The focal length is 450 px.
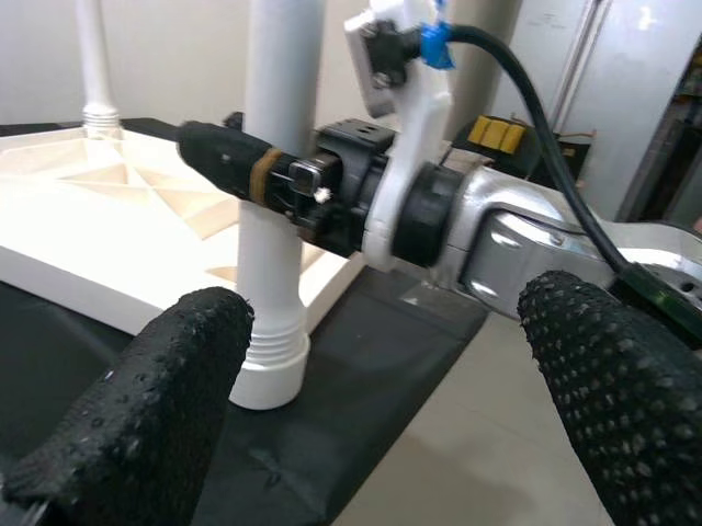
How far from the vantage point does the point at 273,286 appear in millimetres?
247

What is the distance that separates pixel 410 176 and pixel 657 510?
0.487 ft

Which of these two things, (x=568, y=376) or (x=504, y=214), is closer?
(x=568, y=376)

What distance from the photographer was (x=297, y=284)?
26.1 cm

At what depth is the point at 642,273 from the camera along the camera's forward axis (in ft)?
0.52

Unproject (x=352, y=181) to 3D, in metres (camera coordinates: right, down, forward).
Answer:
(-0.001, -0.036, 0.199)

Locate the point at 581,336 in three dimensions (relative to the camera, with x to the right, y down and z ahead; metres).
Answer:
(0.041, 0.013, 0.079)

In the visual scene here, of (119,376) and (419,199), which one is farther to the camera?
(419,199)

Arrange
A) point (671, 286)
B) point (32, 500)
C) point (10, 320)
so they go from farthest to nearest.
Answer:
point (10, 320)
point (671, 286)
point (32, 500)

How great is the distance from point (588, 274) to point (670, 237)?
37 millimetres

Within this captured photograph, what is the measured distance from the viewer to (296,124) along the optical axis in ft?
0.66

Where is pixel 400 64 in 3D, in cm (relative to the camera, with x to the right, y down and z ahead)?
(1.8, -7.6, 17.0)

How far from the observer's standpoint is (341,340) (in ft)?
1.18

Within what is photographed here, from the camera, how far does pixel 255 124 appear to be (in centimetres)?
20.3

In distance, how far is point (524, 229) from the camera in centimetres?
17.8

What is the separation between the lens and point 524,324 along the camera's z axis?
10.2 cm

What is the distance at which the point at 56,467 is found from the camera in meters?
0.05

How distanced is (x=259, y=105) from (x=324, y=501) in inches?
7.86

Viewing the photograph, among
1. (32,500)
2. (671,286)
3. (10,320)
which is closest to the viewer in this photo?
(32,500)

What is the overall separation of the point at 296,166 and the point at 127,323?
19.7cm

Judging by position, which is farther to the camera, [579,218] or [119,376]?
[579,218]

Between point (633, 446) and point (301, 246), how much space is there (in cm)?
19.6

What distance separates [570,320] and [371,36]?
0.14 m
